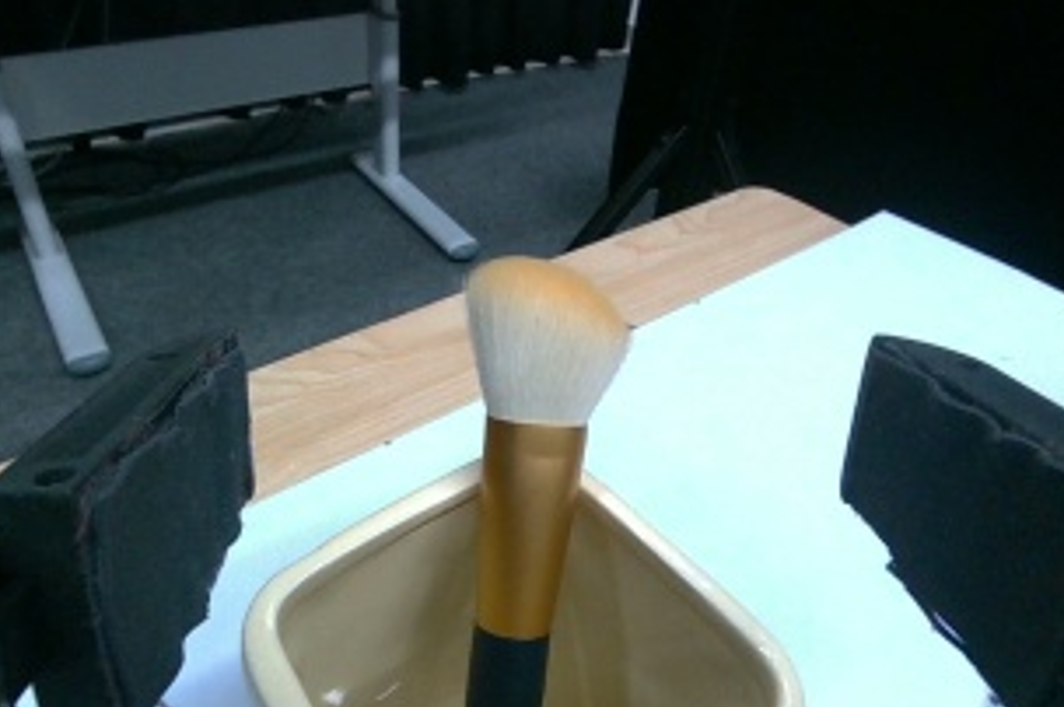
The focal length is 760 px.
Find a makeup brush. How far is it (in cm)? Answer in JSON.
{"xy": [533, 456], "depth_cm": 15.3}
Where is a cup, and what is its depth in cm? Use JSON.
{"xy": [684, 631], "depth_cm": 15.6}
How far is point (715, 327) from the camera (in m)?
0.408
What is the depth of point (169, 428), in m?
0.078
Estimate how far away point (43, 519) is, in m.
0.063
